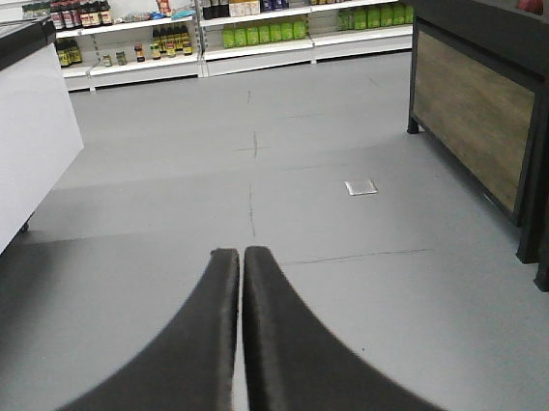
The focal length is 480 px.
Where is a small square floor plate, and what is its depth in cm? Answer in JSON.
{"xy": [357, 186], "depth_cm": 202.8}
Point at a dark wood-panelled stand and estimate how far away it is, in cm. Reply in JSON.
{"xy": [478, 96], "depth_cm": 164.5}
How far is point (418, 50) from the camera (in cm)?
218.4
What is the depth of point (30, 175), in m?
1.49
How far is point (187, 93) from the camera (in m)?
3.59
